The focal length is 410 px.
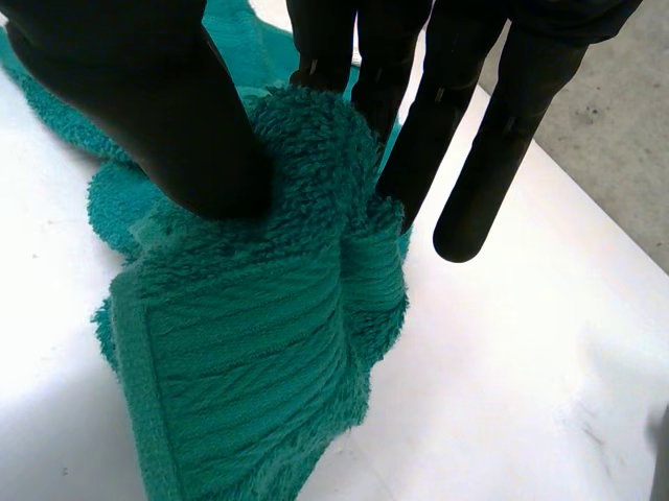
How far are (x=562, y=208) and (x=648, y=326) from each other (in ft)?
0.517

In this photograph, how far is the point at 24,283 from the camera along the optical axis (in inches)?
6.46

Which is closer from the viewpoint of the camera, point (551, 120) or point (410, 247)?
point (410, 247)

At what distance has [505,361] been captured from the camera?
28.0 cm

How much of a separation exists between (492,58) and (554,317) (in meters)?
0.434

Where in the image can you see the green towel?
(251, 396)

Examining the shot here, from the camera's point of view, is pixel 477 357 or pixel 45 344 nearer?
pixel 45 344

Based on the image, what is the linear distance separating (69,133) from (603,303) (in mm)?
456

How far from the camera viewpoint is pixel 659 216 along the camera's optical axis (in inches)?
21.04

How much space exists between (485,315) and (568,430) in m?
0.089

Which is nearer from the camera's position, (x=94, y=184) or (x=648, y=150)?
(x=94, y=184)

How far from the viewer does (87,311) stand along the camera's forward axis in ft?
0.550

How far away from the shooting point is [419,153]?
0.460 feet

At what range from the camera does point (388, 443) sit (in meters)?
0.204

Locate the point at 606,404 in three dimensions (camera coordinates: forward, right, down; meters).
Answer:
(0.305, 0.207, 0.118)

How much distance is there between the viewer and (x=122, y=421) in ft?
0.500

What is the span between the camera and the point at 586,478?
25.3cm

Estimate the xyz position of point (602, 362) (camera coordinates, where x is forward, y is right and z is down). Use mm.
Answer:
(335, 223, 95)
